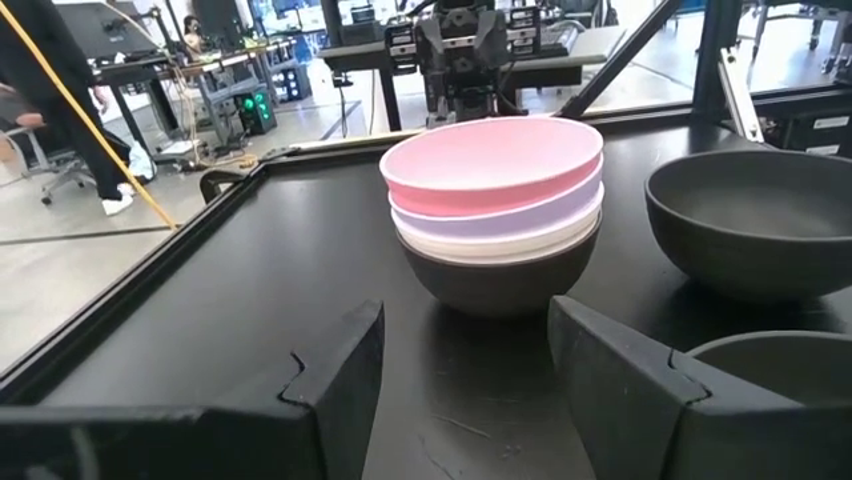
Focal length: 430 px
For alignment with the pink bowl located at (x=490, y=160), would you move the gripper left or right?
right
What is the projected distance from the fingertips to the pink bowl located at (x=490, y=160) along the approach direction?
27 cm
